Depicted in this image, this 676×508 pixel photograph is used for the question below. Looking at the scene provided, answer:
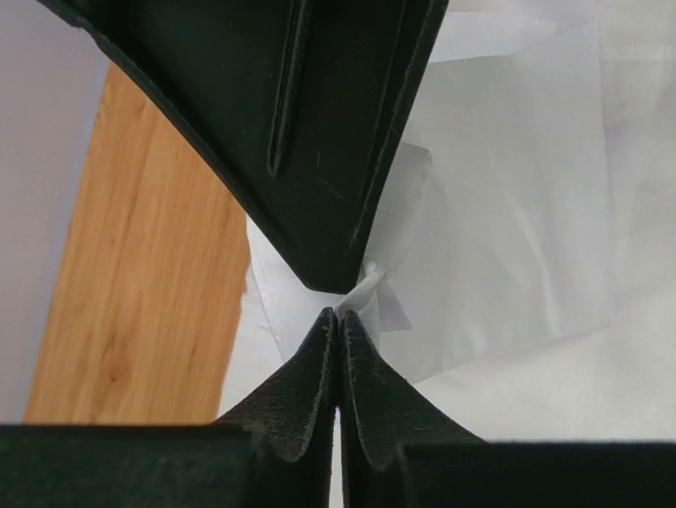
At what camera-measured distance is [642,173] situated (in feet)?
1.072

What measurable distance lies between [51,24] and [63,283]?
29.2 cm

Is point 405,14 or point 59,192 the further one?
point 59,192

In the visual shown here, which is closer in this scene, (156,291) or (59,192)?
(156,291)

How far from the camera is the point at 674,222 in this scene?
313mm

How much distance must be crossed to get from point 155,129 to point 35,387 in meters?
0.330

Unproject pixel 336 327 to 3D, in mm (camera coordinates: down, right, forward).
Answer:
(16, 0, 128)

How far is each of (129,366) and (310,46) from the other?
521mm

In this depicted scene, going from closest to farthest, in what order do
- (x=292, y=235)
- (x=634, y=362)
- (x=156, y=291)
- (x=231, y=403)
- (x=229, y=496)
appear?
1. (x=229, y=496)
2. (x=292, y=235)
3. (x=634, y=362)
4. (x=231, y=403)
5. (x=156, y=291)

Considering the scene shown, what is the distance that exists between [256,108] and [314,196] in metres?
0.023

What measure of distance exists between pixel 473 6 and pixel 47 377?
1.921 ft

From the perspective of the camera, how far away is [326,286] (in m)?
0.141

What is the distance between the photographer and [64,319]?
65.1cm

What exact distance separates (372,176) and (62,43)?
651 mm

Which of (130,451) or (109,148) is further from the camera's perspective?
(109,148)

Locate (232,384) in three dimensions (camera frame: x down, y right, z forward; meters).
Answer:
(0.108, -0.087, 0.478)

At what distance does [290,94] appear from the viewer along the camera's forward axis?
0.376ft

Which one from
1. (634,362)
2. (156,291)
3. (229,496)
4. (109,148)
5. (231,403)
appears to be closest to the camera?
(229,496)

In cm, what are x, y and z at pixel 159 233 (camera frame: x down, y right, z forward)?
(-2.1, -17.8, 57.5)

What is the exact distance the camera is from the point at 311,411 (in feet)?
0.270

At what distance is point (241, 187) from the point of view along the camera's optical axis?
126 millimetres

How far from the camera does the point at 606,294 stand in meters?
0.325

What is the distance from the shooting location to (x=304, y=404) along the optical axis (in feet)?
0.278
